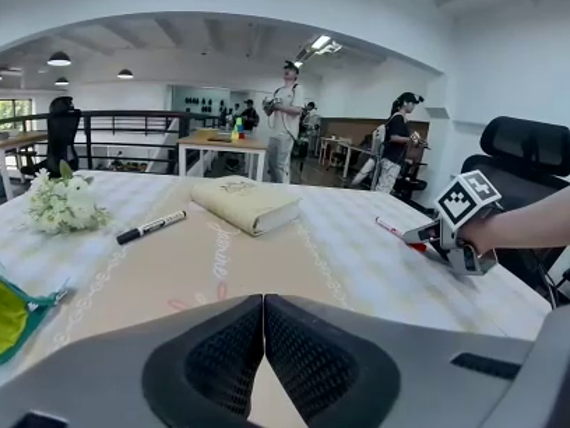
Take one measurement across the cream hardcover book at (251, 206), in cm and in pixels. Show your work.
Physical size ≈ 24.6 cm
Edge pixels: (192, 193), (295, 217)
Size in the image = √((295 - 192)² + (217 - 193)²) = 106 px
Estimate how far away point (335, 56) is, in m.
4.39
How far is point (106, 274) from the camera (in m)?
0.24
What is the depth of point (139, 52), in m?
3.87
